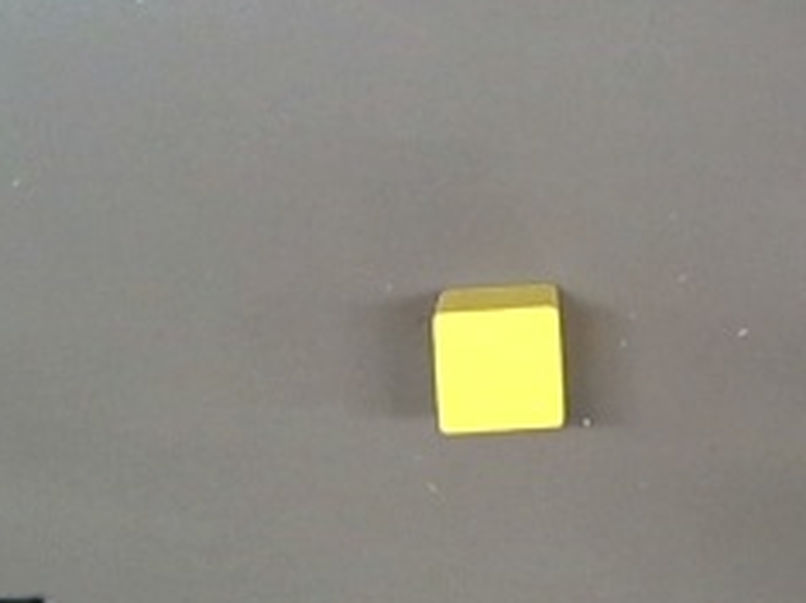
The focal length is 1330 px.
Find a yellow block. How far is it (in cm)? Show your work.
Location: (502, 358)
Edge pixels: (434, 363), (568, 355)
Apparent size = √((568 − 434)² + (363 − 355)²) = 134 px
Physical size ≈ 5.3 cm
Distance from the camera = focal length × physical size / apparent size = 1330 × 5.3 / 134 = 52.6 cm
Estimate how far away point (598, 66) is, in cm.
56.0
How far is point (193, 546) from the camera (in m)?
0.58
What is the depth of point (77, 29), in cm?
56.2
